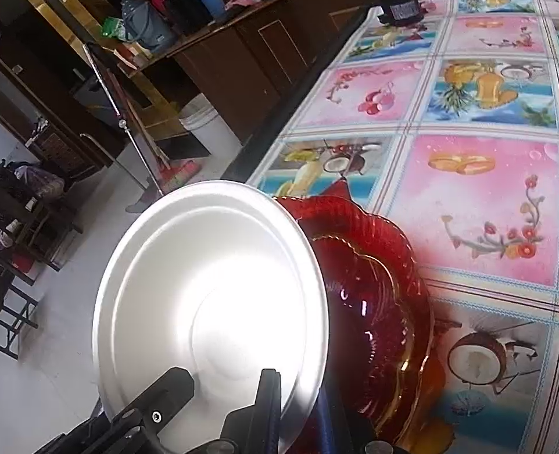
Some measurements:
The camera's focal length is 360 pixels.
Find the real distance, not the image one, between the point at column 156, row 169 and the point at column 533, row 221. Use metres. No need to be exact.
roughly 2.2 metres

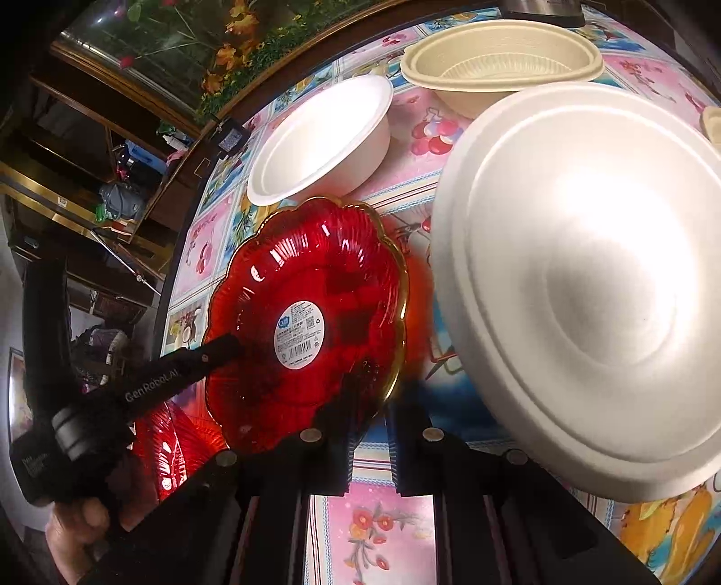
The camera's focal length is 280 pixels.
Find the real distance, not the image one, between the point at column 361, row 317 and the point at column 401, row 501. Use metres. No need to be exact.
roughly 0.1 metres

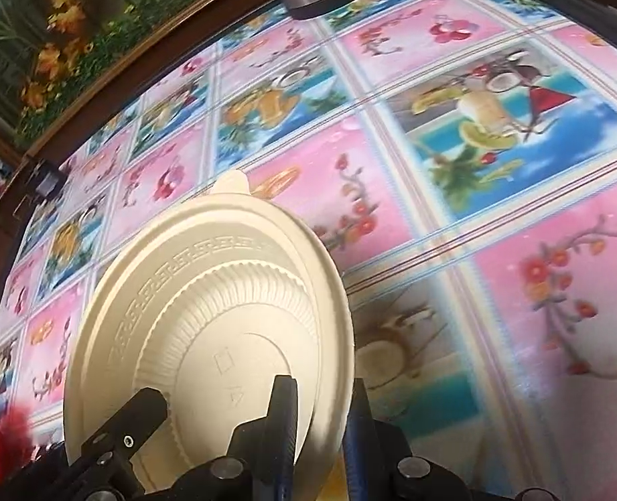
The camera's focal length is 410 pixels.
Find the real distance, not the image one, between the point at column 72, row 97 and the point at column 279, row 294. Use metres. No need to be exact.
roughly 1.4 metres

